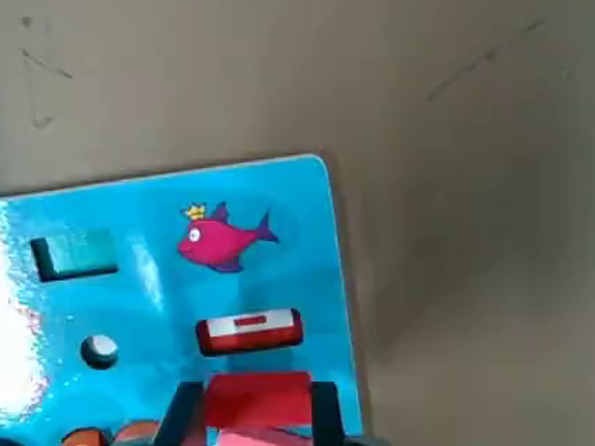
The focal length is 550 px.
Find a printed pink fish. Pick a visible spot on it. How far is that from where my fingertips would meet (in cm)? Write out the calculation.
Where the fingertips would meet: at (261, 406), depth ~ 15.6 cm
Printed pink fish: at (222, 237), depth ~ 16.5 cm
Forward = object depth - fingertip depth = 16.5 - 15.6 = 0.9 cm
Right of the fingertips ~ -1.2 cm
Down from the fingertips ~ -4.8 cm
Distance = sqrt(forward**2 + right**2 + down**2) = sqrt(0.9**2 + (-1.2)**2 + (-4.8)**2) = 5.0 cm
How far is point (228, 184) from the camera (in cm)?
16.1
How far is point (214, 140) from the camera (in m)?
0.16
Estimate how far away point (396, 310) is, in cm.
17.6
